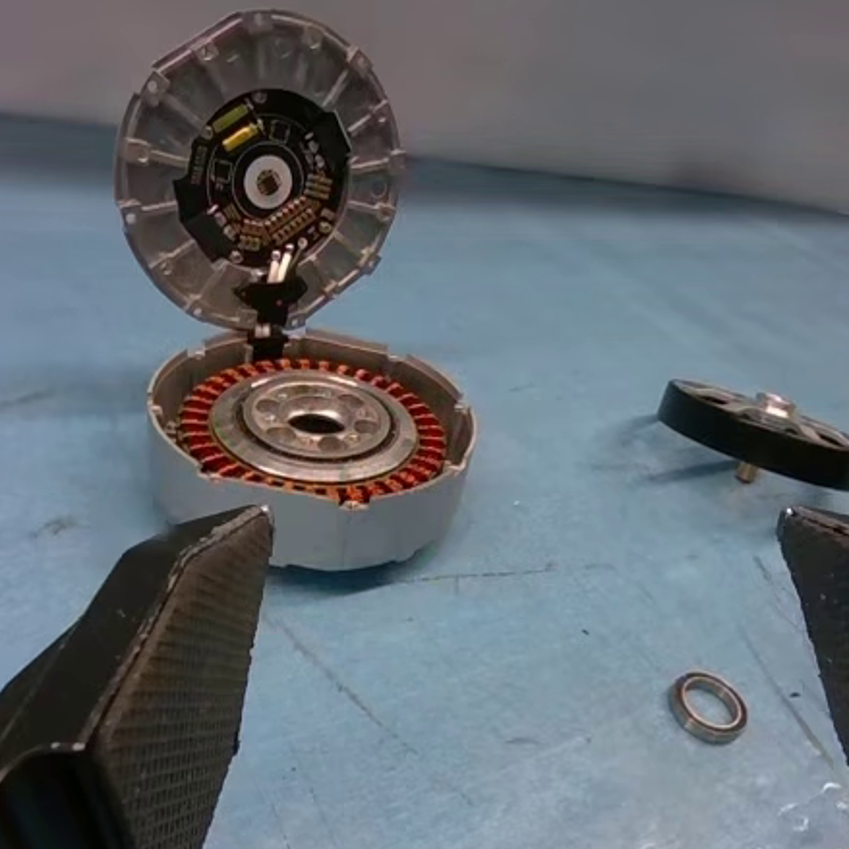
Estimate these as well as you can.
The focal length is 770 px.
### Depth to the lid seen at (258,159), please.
~22.6 cm.

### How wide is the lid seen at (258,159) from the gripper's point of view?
~9.0 cm.

